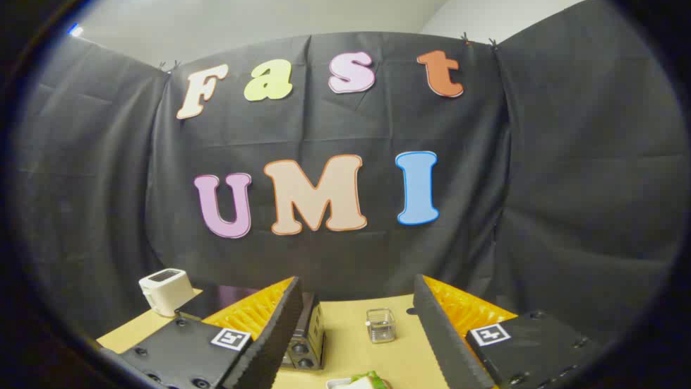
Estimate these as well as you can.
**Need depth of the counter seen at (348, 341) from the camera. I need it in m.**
0.580

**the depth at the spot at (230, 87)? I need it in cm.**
87.9

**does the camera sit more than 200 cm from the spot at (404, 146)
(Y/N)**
N

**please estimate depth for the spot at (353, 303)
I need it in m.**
0.835

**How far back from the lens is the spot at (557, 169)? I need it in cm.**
56.4

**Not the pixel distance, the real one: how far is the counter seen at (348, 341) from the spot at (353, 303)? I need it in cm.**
25.6

